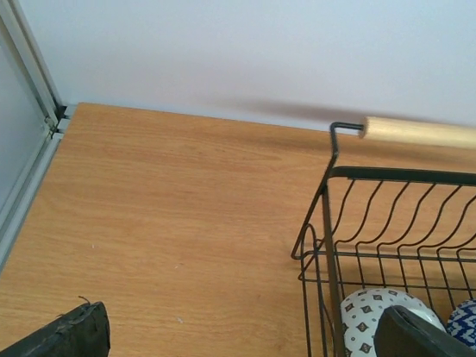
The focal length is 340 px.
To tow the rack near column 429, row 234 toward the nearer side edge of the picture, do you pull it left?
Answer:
no
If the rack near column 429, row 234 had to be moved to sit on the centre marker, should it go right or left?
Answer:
left
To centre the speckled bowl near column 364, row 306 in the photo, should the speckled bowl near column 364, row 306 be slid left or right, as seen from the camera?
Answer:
left
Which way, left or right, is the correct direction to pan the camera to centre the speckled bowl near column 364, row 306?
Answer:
right
